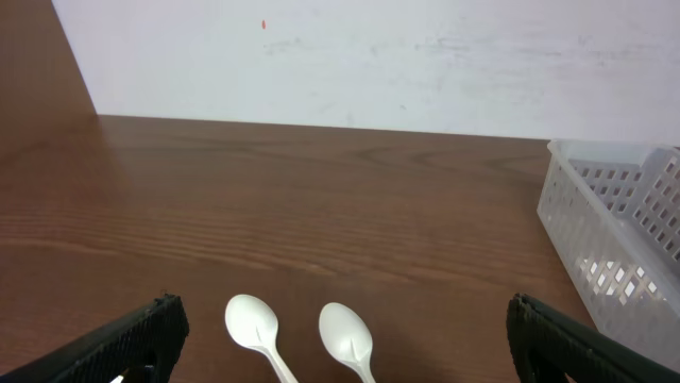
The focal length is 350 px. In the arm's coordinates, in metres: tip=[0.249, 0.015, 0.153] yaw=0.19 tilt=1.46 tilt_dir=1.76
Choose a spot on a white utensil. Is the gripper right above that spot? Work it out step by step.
White utensil: pixel (345, 335)
Going straight down, the gripper lands: below the picture
Gap right in the picture ~ 0.007 m
Gap up in the picture ~ 0.104 m
Picture right, in the arm's axes = (cos(yaw), sin(yaw)) = (cos(0.19), sin(0.19)) = (0.982, 0.189)
Picture up, in the arm's axes = (-sin(yaw), cos(yaw)) = (-0.189, 0.982)
Move = gap right * picture right + gap up * picture up = 0.007 * (0.982, 0.189) + 0.104 * (-0.189, 0.982) = (-0.013, 0.103) m
Goal = tip + move = (0.249, 0.015) + (-0.013, 0.103) = (0.236, 0.118) m
Length of the move = sqrt((-0.013)**2 + 0.103**2) = 0.104 m
Lined up (within 0.02 m)? 0.104 >= 0.02, so no
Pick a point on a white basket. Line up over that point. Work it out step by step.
White basket: pixel (598, 222)
Going straight down, the gripper lands: below the picture
Gap right in the picture ~ 0.206 m
Gap up in the picture ~ 0.156 m
Picture right, in the arm's axes = (cos(yaw), sin(yaw)) = (cos(0.19), sin(0.19)) = (0.982, 0.189)
Picture up, in the arm's axes = (-sin(yaw), cos(yaw)) = (-0.189, 0.982)
Move = gap right * picture right + gap up * picture up = 0.206 * (0.982, 0.189) + 0.156 * (-0.189, 0.982) = (0.173, 0.192) m
Goal = tip + move = (0.249, 0.015) + (0.173, 0.192) = (0.422, 0.207) m
Length of the move = sqrt(0.173**2 + 0.192**2) = 0.258 m
Lined up already (within 0.02 m)? 0.258 >= 0.02, so no
